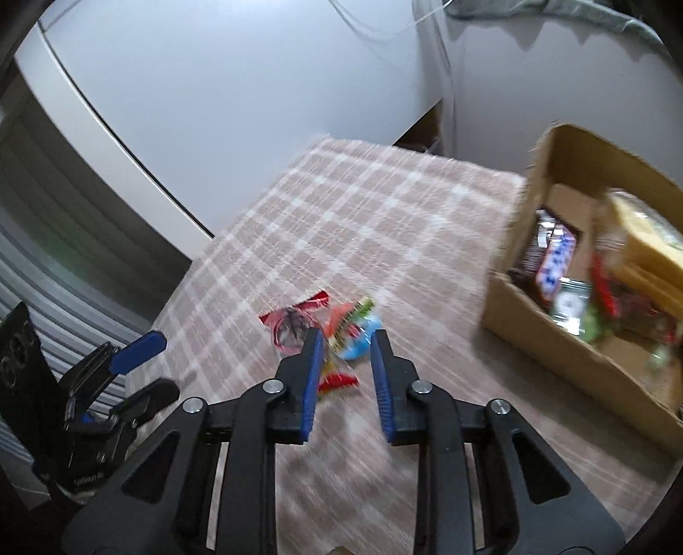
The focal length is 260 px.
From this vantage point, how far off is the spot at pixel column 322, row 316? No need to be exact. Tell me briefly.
Looks like 175 millimeters.
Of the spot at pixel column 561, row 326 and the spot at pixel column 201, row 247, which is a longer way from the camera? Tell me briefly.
Farther: the spot at pixel column 201, row 247
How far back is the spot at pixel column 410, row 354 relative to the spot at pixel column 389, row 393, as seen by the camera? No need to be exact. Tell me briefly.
Something like 77 millimeters.
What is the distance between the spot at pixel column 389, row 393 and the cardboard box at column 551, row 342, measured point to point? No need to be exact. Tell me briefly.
approx 77 millimeters
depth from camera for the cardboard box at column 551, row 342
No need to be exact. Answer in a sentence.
The camera is 85 millimeters from the cardboard box at column 551, row 342.
